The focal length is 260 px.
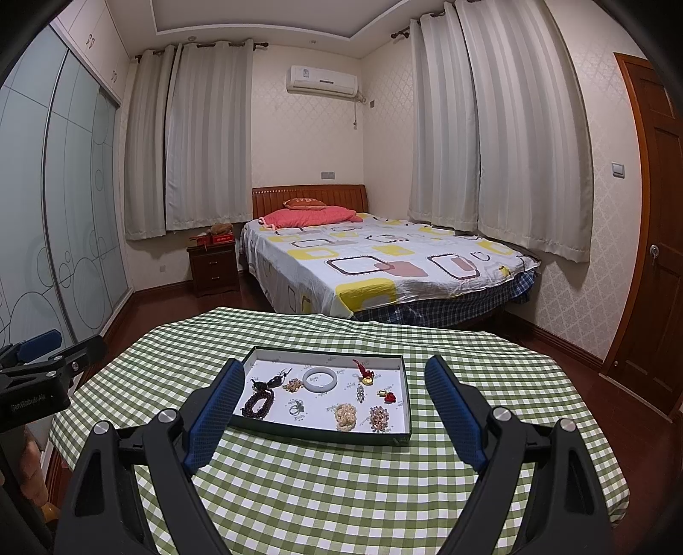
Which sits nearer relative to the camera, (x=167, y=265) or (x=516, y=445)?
(x=516, y=445)

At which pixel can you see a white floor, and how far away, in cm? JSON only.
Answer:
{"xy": [320, 407], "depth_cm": 43.9}

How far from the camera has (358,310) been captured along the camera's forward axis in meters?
0.834

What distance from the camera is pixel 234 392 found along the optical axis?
10.0cm

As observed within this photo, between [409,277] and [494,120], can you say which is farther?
[494,120]

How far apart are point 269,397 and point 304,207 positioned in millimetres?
2240

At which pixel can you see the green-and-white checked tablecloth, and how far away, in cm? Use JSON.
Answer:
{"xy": [342, 491], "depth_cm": 28.0}

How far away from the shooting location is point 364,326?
2.485ft

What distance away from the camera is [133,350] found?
0.581 meters

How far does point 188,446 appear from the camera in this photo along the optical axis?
0.207 feet

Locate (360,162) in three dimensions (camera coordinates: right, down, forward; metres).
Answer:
(0.348, -1.626, 2.966)

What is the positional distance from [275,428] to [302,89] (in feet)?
10.390

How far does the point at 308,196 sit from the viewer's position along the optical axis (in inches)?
109.04

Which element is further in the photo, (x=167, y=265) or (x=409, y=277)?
(x=167, y=265)

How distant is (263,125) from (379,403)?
2880 mm

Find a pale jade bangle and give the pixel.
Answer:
[320,379]

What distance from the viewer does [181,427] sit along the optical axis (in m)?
0.069

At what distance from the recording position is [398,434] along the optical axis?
337mm

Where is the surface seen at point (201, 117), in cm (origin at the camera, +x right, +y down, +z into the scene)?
(-129.9, -173.5, 191.5)

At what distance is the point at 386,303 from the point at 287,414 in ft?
1.792
